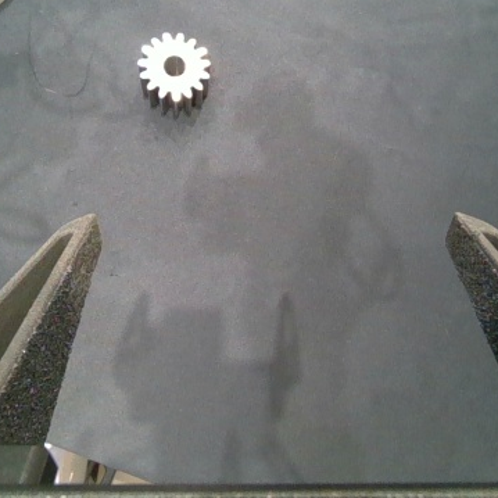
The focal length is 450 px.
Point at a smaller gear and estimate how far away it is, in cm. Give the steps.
Pixel: (175, 75)
Opposite edges: (169, 33), (181, 108)
Apparent span = sqrt((181 - 169)^2 + (108 - 33)^2) = 76 px
Real span: about 5.3 cm
Distance = focal length * real span / apparent span = 450 * 5.3 / 76 = 31.4 cm
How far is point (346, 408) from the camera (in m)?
0.327
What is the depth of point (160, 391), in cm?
31.6
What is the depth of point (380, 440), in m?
0.327
